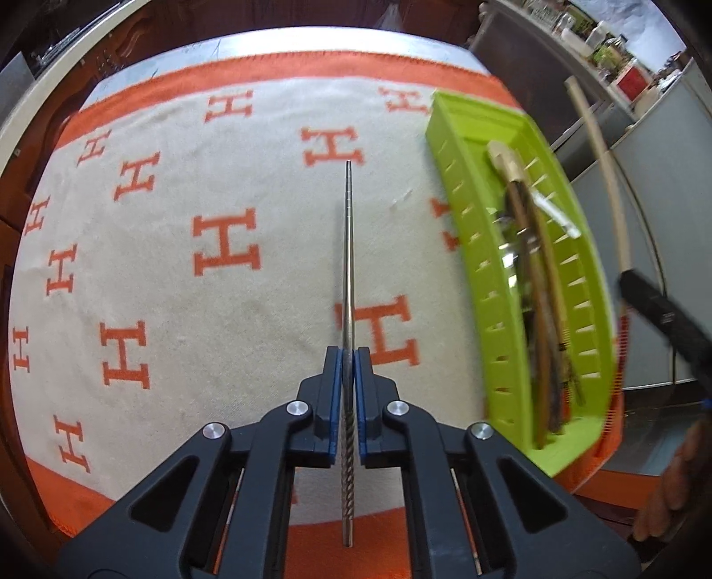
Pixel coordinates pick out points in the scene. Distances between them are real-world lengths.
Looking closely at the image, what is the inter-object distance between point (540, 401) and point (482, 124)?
24.8 centimetres

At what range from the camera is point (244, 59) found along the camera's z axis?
0.24 metres

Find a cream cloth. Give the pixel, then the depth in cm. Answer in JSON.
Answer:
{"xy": [267, 276], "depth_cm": 16.5}

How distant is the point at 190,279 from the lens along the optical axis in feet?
0.52

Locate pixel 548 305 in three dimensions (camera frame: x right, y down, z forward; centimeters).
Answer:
(15.1, 1.9, 16.7)

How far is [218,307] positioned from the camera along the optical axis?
156 millimetres

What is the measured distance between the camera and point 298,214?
0.18m

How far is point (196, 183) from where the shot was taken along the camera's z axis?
0.18m

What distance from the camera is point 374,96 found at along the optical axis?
23.2 cm

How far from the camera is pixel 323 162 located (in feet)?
0.64

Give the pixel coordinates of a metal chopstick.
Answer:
[349,250]

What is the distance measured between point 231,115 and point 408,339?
9.50 inches

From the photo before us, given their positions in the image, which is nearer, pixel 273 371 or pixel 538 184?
pixel 273 371

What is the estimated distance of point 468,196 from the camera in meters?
0.17

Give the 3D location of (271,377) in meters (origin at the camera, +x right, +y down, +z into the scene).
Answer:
(-0.045, 0.056, 0.148)

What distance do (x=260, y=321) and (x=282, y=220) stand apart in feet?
0.23

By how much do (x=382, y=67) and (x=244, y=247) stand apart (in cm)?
27.1

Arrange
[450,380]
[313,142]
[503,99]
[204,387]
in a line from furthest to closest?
[503,99]
[313,142]
[450,380]
[204,387]

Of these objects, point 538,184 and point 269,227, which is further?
point 538,184
